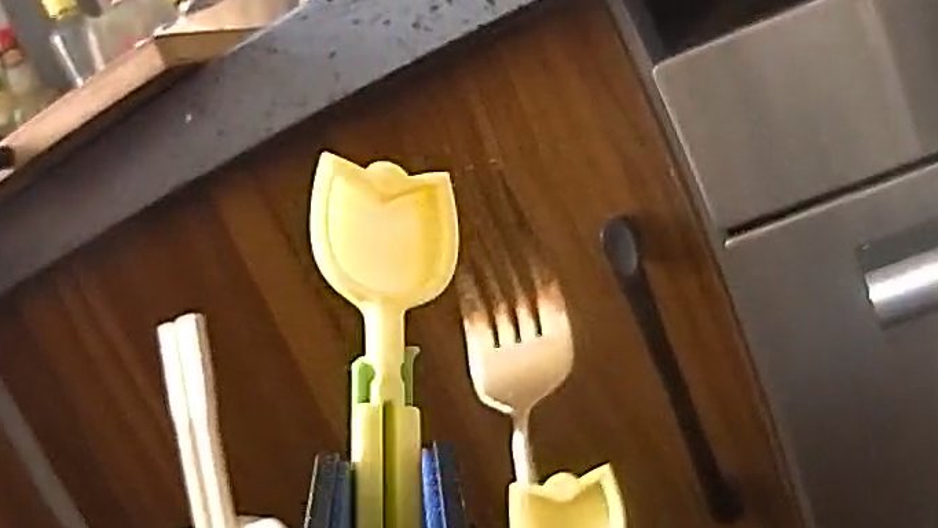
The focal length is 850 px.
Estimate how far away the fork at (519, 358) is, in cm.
21.2
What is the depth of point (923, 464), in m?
0.326
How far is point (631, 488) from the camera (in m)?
0.389
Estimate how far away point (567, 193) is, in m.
0.355
